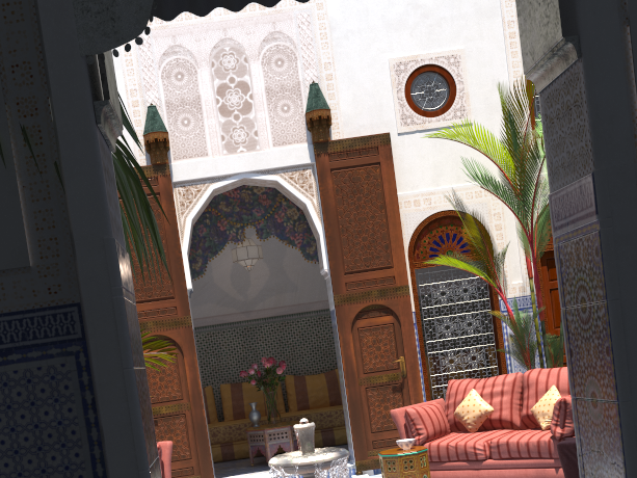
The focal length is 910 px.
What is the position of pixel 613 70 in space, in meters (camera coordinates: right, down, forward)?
(0.64, -0.36, 2.18)

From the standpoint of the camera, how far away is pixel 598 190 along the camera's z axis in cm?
214

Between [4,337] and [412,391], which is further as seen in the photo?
[412,391]

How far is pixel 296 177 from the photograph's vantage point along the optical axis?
23.2ft

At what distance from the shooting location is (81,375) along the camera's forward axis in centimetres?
225

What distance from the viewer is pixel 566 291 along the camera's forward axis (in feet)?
7.72

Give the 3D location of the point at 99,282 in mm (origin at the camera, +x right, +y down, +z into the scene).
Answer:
(-482, 91, 2003)

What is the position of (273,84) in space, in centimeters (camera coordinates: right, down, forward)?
(-34, -112, 716)

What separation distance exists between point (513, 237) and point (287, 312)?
2819 millimetres

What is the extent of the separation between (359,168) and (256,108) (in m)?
0.89

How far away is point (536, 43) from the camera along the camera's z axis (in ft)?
7.72

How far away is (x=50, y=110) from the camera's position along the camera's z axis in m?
2.33

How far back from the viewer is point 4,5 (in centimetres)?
235

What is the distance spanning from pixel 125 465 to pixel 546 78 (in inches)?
54.0

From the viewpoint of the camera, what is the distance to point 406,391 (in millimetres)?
6900

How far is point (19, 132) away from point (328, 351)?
23.4 feet

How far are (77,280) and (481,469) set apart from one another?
387 cm

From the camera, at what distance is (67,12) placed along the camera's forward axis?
2075 millimetres

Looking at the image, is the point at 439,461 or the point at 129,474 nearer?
the point at 129,474

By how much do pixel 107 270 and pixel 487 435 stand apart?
417 cm

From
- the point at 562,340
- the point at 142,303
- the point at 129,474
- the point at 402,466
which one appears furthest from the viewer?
the point at 142,303

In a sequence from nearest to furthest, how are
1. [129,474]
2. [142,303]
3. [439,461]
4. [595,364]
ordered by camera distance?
[129,474] < [595,364] < [439,461] < [142,303]

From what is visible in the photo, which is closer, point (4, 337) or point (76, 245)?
point (76, 245)
